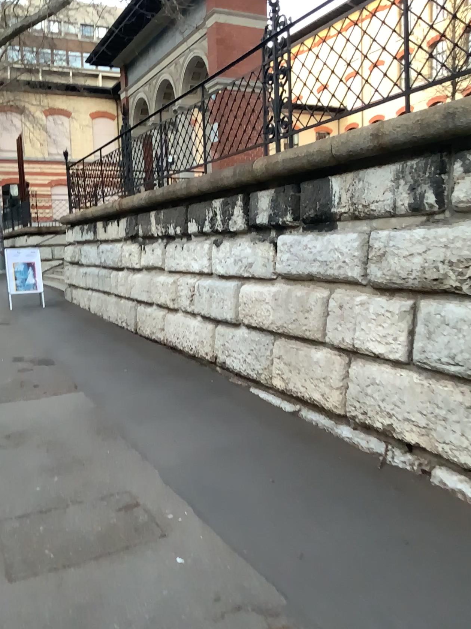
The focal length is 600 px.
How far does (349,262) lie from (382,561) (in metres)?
2.07

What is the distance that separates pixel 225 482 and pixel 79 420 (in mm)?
1548

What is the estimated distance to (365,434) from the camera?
3.95 metres

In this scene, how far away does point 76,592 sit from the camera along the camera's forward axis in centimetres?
240

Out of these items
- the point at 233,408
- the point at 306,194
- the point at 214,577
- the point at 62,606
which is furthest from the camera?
the point at 233,408

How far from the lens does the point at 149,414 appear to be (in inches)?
184

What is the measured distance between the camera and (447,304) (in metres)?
3.34

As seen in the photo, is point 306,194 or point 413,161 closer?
point 413,161

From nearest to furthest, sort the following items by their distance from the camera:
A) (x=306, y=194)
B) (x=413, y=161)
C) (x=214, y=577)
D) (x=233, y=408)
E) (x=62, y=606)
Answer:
(x=62, y=606) < (x=214, y=577) < (x=413, y=161) < (x=306, y=194) < (x=233, y=408)

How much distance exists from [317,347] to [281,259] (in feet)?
2.71

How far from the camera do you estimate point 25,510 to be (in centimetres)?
315

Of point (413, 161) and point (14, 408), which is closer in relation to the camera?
point (413, 161)

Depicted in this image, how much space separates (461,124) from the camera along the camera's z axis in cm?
312

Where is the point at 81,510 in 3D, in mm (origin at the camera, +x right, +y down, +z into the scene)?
(-804, 1023, 3146)

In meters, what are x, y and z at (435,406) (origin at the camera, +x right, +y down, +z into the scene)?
(1.14, 0.52, 3.41)

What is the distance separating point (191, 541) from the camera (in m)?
2.82

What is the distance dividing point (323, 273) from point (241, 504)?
1867 mm

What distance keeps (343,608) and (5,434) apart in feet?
9.34

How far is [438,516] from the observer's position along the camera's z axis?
9.88 feet

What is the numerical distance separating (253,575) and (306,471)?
1143 millimetres

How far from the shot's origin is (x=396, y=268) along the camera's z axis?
12.1 ft

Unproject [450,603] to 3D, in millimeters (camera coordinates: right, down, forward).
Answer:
(822, 1104, 2316)
